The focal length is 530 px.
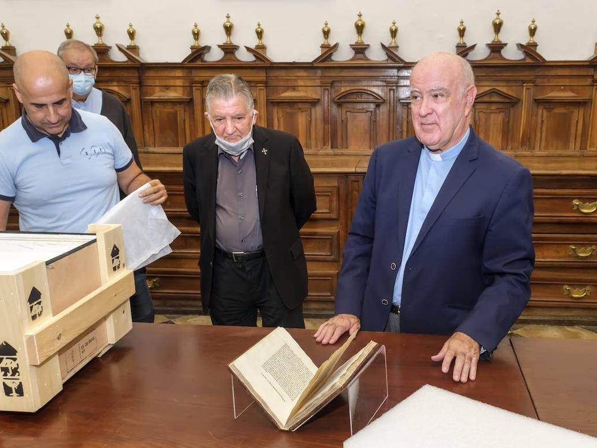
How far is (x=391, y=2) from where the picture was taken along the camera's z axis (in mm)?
4599

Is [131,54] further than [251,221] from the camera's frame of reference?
Yes

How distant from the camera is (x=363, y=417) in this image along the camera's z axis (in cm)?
131

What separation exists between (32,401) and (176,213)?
301 centimetres

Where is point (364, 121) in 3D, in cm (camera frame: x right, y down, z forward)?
(60, -92, 479)

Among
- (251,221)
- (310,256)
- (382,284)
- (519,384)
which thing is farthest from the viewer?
(310,256)

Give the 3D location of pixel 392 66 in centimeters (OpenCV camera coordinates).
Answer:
(82, -136, 460)

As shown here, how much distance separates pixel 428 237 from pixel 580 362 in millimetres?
586

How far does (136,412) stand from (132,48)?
4.18 m

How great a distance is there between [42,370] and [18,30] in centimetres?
464

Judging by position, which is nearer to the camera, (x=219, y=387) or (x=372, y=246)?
(x=219, y=387)

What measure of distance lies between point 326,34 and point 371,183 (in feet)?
9.82

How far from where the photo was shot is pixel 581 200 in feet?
12.7

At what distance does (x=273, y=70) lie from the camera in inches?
188

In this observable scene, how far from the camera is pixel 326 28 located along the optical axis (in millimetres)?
4608

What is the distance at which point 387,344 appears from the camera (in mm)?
1653

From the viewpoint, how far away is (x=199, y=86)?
483cm

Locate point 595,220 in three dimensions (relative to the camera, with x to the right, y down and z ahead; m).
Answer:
(2.19, -0.03, 3.88)

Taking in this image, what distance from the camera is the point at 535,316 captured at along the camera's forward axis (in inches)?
164

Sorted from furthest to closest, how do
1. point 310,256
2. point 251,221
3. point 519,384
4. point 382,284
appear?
point 310,256, point 251,221, point 382,284, point 519,384

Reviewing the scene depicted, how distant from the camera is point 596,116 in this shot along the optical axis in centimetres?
448

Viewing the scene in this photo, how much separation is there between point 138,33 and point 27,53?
9.84ft

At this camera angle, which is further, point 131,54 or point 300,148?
point 131,54
